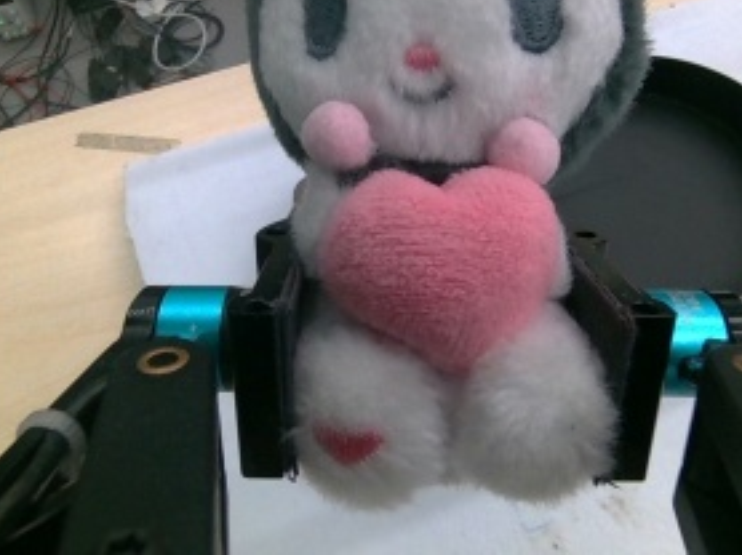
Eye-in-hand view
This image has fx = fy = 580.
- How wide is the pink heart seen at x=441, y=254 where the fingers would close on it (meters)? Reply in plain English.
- About 0.023 m.
